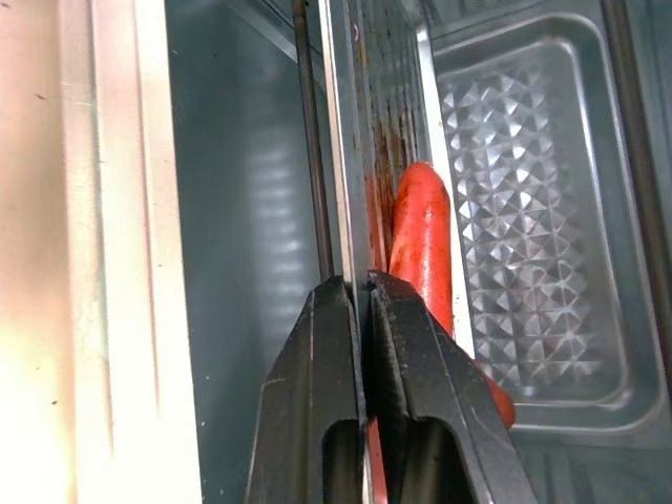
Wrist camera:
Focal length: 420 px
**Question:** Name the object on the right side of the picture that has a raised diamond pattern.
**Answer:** A metal tray

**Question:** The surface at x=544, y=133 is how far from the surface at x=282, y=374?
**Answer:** 0.245 m

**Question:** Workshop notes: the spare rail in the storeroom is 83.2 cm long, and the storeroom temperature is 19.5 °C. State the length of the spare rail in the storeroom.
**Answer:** The spare rail in the storeroom is 83.2 cm long.

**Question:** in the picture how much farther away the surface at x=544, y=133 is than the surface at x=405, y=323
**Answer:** 0.177 m

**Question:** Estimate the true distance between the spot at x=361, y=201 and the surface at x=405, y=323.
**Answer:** 0.039 m

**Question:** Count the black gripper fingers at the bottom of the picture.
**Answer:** Two

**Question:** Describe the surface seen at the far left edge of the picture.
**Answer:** A pale, light-coloured panel with raised edges

